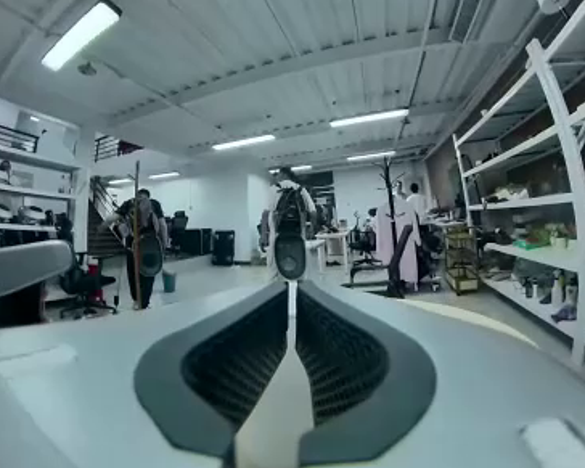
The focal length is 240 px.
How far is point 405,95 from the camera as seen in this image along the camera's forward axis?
3.232 metres

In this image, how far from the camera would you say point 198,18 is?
155.1 cm

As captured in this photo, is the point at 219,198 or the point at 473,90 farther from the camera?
the point at 219,198

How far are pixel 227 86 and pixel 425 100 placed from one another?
328.8 centimetres

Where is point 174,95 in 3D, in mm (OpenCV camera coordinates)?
(-1684, -1842, 2818)

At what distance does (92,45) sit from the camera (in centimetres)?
161.0

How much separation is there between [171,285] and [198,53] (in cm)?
333.4

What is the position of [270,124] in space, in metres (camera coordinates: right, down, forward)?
(-0.416, -2.015, 4.202)

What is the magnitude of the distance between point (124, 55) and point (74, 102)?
1.633m

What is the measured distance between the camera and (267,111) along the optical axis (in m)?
3.649

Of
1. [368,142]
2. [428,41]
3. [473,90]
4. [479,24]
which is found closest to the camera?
[479,24]

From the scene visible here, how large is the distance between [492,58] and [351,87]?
2046 millimetres

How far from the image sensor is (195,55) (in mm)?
2071

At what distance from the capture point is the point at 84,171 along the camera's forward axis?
287.8 centimetres

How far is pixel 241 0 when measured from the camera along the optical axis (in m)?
1.409

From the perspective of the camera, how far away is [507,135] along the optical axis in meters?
2.304

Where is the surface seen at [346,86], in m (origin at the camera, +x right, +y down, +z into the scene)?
(0.778, -2.053, 2.957)

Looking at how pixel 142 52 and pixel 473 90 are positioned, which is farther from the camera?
pixel 473 90

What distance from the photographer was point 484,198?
7.659 feet

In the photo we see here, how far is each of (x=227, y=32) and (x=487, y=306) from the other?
3805 millimetres

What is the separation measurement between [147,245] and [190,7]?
2.475m

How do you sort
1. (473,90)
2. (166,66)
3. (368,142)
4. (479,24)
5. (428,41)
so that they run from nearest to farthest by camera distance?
1. (479,24)
2. (428,41)
3. (166,66)
4. (473,90)
5. (368,142)

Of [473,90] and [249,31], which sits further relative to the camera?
[473,90]
